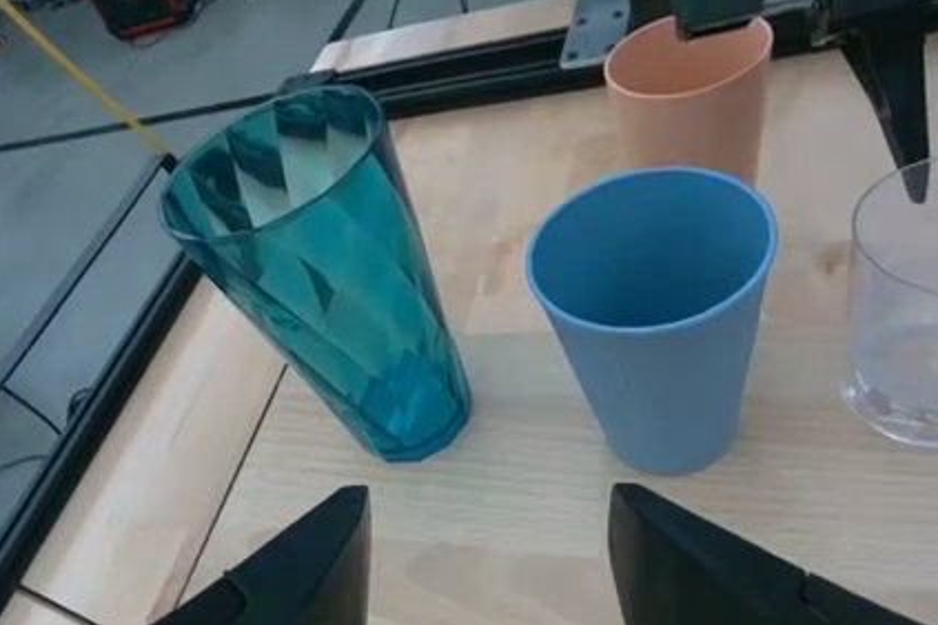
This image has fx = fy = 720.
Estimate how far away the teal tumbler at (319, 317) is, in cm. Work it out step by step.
True size ≈ 14.9 cm
Opposite edges: (255, 109), (357, 439)
Size in the image = √((357 - 255)² + (439 - 109)²) = 345 px
Depth = focal length × true size / size in the image = 720 × 14.9 / 345 = 31.1 cm
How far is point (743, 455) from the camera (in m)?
0.297
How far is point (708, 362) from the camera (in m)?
0.236
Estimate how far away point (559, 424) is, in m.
0.337
